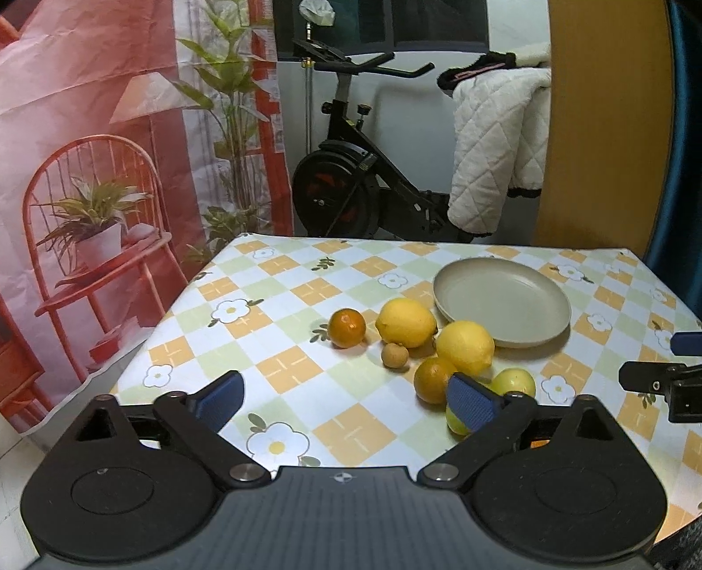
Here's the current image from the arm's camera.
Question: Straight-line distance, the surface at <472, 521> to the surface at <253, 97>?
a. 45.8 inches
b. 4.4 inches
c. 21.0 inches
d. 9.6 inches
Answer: a

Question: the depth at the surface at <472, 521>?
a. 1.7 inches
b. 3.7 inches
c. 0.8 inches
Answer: a

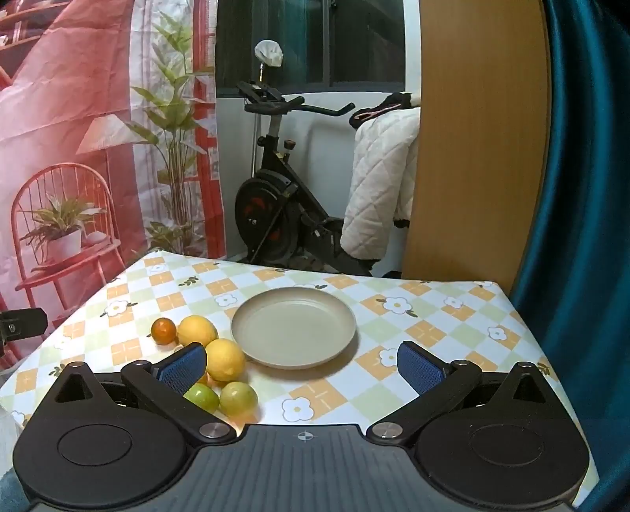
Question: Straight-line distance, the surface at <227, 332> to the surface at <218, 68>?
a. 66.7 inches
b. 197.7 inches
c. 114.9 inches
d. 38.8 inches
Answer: a

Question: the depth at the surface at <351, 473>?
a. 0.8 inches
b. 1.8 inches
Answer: b

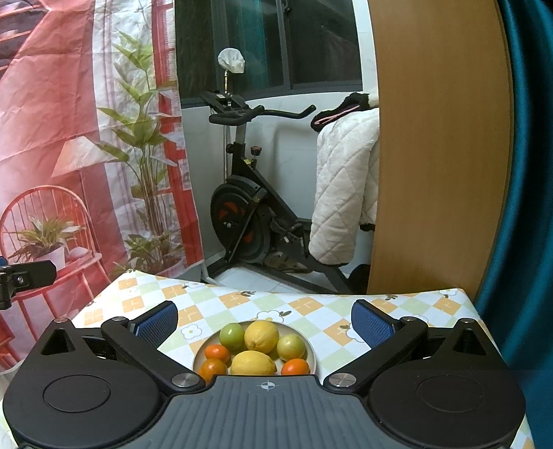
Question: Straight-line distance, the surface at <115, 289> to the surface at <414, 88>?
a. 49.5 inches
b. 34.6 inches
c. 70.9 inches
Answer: b

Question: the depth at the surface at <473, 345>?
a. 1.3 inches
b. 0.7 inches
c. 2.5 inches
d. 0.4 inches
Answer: c

